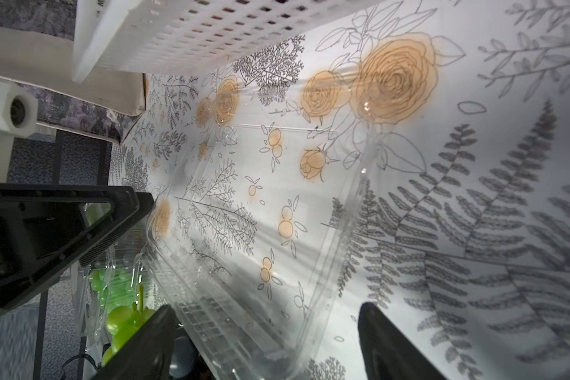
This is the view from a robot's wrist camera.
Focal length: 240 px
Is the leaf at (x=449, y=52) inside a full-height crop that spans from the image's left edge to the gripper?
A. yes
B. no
B

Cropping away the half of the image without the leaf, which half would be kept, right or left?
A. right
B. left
A

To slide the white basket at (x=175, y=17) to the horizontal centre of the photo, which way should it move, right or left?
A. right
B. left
A

